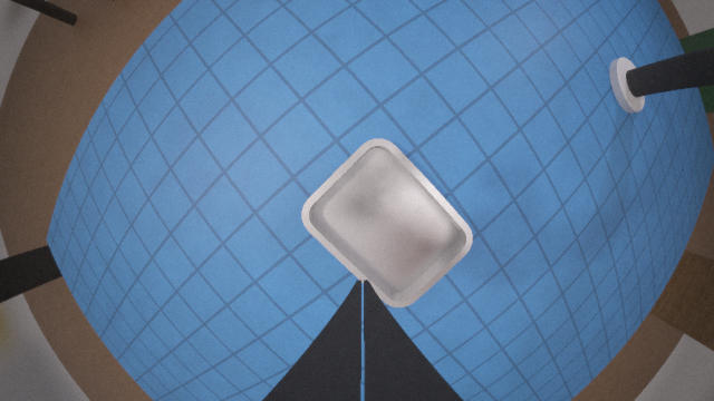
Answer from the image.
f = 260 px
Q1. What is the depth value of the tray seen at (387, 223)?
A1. 263 millimeters

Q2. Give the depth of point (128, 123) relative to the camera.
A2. 257 millimeters

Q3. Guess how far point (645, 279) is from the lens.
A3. 273 millimeters

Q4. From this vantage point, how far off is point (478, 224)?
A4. 265 millimeters

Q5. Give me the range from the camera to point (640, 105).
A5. 221 millimeters

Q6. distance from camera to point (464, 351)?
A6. 284 millimeters

